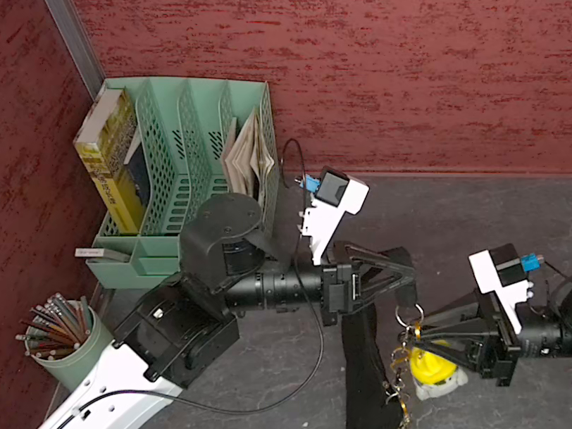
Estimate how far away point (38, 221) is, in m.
0.891
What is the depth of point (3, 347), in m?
0.796
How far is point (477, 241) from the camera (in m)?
1.129
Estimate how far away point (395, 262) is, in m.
0.533
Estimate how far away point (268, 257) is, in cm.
51.9
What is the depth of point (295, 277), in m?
0.495
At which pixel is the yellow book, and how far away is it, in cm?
(101, 144), 92.2 cm
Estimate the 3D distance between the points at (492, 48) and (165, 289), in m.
0.796
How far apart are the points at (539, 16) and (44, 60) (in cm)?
90.1
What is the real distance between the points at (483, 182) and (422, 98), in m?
0.274
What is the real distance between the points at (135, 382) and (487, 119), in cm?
93.5
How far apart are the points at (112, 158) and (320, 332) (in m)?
0.513
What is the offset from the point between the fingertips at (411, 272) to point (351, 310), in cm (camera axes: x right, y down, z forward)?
-6.3, 3.7, -2.3
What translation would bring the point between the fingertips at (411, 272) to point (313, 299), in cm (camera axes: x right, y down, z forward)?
-10.0, 2.4, -3.7
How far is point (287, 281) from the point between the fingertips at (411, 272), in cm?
13.4
